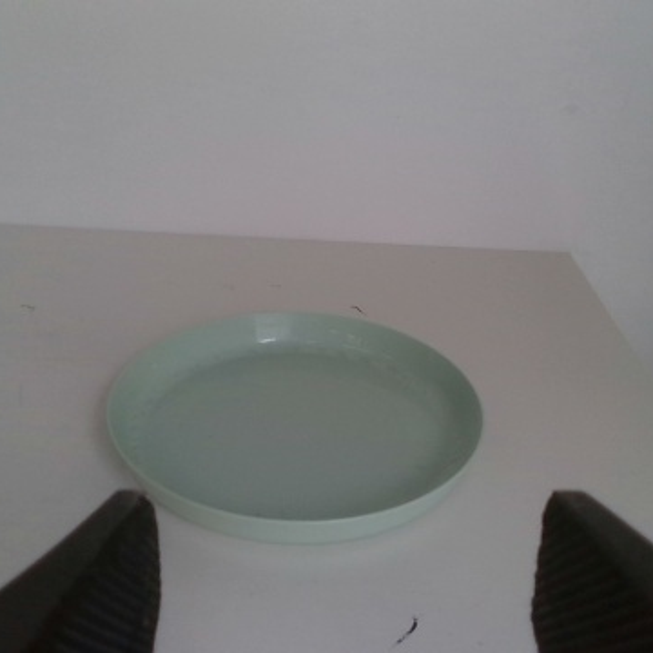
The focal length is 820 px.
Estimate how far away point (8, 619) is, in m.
0.079
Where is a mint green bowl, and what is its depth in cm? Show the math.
Position in the image: (296, 419)
Edges: (109, 428), (479, 428)
Apparent span = 479 − 109 = 370 px
Real span ≈ 18.0 cm
Depth = focal length × real span / apparent span = 820 × 18.0 / 370 = 39.9 cm
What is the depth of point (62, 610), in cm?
8.1
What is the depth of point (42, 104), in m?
0.605
